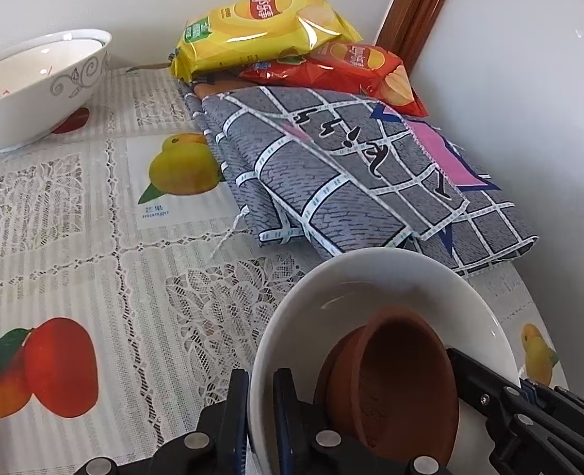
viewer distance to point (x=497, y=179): 39.9 cm.
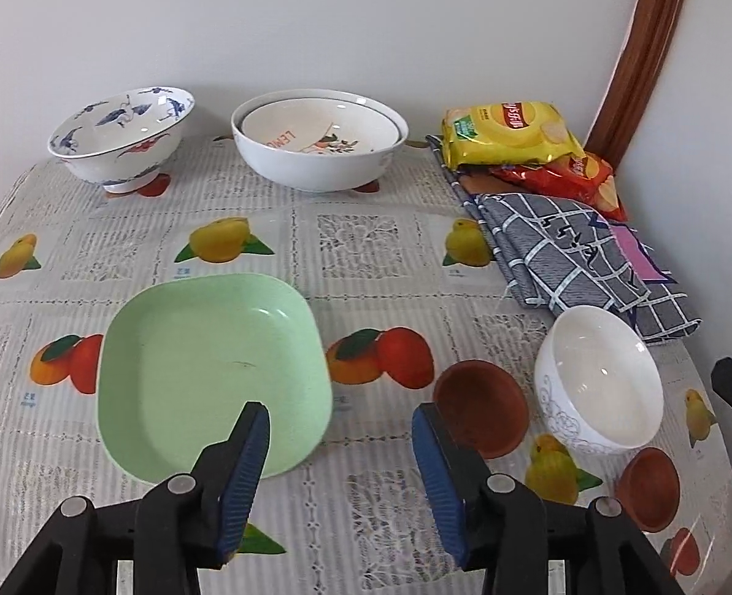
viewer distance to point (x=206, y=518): 6.1 cm.
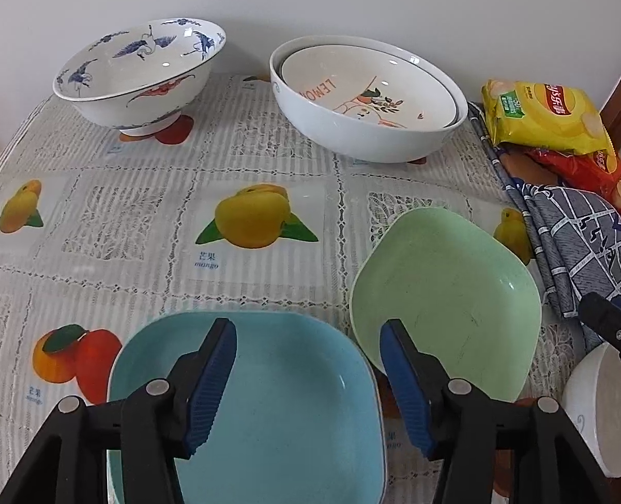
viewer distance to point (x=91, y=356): 16.9 cm.
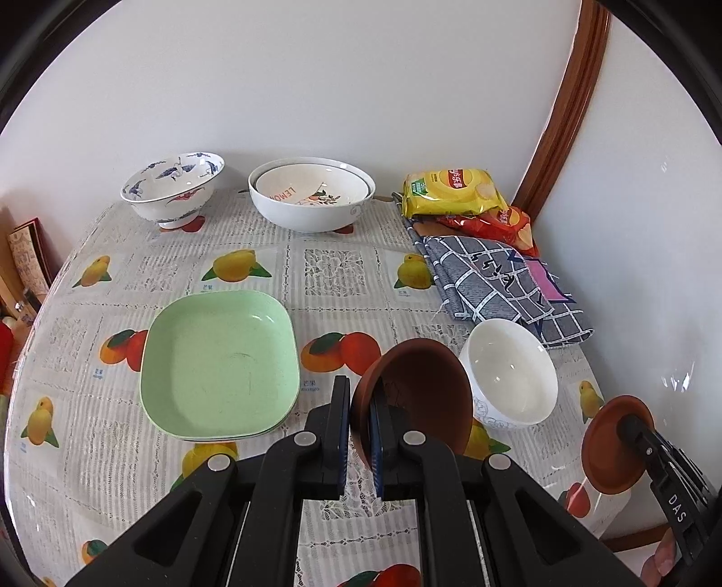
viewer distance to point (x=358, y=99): 38.6 cm.
